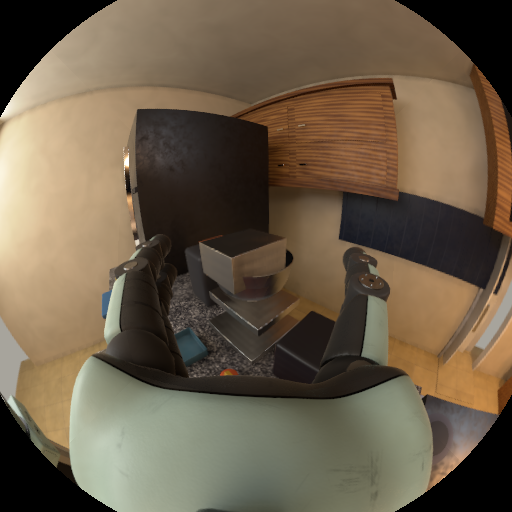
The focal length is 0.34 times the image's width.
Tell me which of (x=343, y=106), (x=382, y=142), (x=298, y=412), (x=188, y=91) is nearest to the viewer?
(x=298, y=412)

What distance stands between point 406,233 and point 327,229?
0.845 m

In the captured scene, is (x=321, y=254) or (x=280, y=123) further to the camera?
(x=321, y=254)

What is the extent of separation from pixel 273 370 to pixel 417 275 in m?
1.617

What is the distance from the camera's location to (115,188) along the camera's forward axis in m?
1.195

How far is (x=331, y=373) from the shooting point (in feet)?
0.149

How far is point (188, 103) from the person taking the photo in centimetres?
133.7

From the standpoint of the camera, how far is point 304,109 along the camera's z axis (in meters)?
1.102

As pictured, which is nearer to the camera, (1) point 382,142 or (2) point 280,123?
(1) point 382,142

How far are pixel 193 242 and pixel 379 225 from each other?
154.7 cm

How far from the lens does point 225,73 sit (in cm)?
104.7

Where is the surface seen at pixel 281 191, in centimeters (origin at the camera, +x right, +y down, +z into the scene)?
(31.5, -79.6, 205.2)

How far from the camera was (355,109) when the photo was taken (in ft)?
2.701

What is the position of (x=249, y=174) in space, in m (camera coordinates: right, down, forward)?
(-0.048, -0.602, 1.201)

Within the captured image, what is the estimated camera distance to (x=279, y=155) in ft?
4.819

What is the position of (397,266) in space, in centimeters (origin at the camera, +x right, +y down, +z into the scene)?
(134.3, 10.0, 128.6)

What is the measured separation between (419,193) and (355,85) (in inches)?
39.90

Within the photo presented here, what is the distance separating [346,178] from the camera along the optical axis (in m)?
1.113

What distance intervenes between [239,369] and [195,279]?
0.440m

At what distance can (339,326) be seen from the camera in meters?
0.068

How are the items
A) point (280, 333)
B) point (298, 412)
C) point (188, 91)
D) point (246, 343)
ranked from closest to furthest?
point (298, 412) → point (246, 343) → point (280, 333) → point (188, 91)

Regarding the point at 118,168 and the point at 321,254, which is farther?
the point at 321,254

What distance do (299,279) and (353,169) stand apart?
1.548 m
